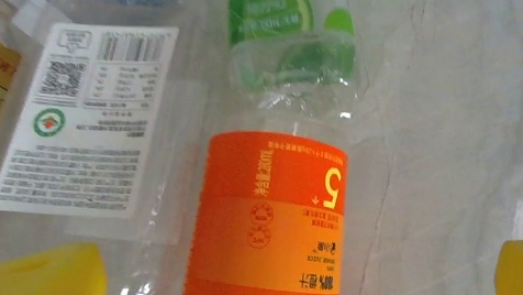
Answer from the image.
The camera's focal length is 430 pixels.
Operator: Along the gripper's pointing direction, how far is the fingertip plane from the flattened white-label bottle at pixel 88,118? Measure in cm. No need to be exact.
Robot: 9 cm
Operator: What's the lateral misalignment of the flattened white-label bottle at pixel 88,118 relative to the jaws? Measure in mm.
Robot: 86 mm left
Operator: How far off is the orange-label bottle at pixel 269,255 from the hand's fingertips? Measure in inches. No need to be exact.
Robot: 2 in
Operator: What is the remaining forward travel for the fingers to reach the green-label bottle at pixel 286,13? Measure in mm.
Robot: 115 mm
